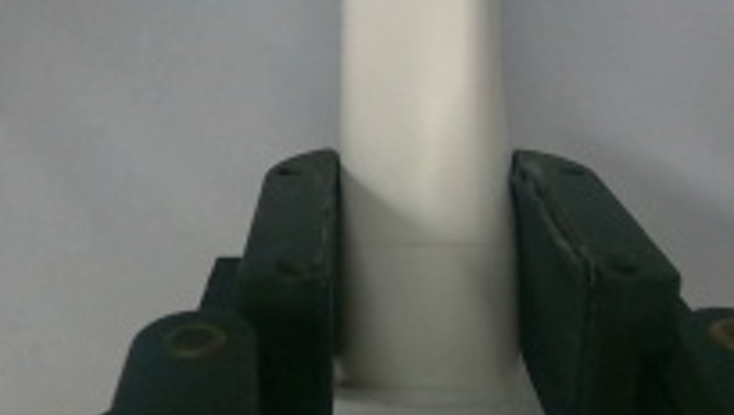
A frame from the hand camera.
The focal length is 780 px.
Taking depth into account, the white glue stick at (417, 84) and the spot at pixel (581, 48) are 48 millimeters apart.
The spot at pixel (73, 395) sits 145 millimeters from the camera.
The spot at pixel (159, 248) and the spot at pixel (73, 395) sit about 32 millimeters from each other.
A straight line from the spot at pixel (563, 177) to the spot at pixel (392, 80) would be 22 millimeters long.
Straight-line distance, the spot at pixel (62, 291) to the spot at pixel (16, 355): 16 millimeters.
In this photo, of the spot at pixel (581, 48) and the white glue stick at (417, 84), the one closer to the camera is the white glue stick at (417, 84).
